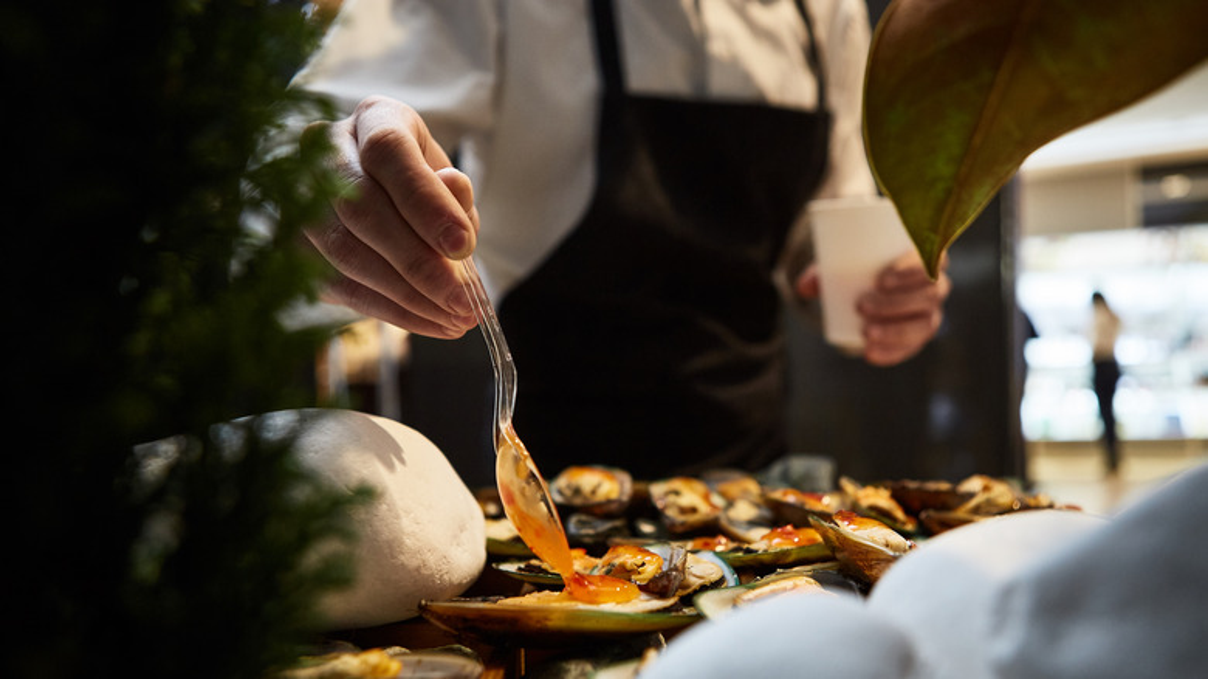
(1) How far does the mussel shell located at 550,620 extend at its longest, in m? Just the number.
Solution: 0.092
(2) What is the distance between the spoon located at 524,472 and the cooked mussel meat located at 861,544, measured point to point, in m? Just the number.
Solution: 0.146
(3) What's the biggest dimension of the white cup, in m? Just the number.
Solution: 0.092
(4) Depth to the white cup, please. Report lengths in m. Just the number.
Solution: 0.661
